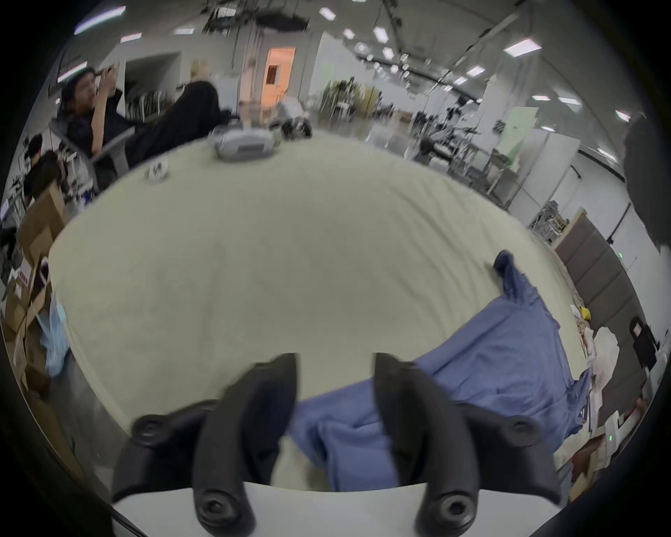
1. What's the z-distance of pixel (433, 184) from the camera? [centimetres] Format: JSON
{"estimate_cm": 65.5}
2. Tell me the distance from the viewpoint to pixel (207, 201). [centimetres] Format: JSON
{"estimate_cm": 31.1}
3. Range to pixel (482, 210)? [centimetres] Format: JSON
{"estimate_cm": 64.5}
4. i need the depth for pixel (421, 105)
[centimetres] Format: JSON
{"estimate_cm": 431.1}
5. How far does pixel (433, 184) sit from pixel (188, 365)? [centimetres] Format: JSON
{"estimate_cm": 84.1}
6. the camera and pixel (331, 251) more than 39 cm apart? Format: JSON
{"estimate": false}
